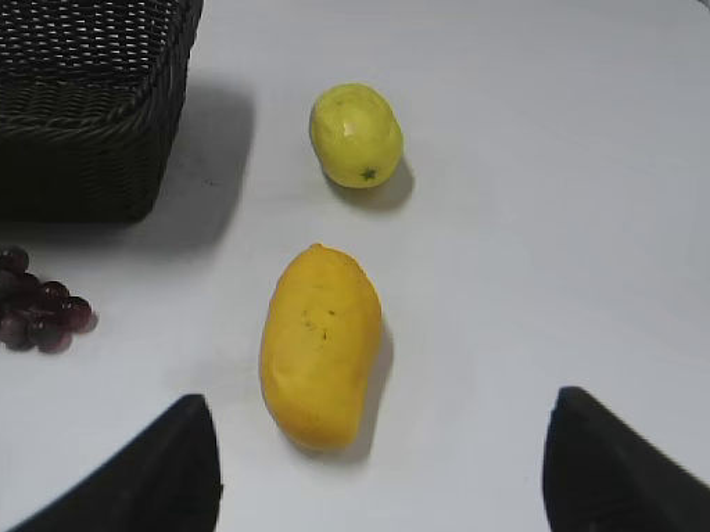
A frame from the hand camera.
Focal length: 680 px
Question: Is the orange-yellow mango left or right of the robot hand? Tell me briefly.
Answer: The orange-yellow mango? left.

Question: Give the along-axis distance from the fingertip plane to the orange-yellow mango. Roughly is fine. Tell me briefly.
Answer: Estimated 18cm.

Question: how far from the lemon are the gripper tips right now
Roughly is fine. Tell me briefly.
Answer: 31cm from the fingertips.

